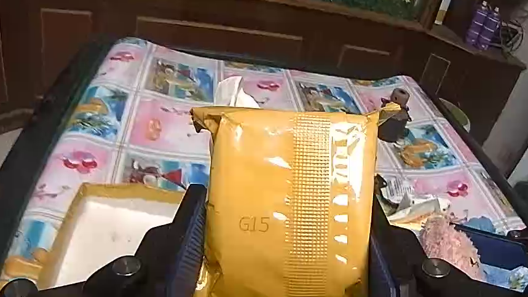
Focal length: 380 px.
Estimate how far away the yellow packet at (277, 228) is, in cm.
10.7
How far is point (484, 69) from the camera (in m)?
1.56
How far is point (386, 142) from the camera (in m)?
0.67
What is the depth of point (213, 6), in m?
1.36
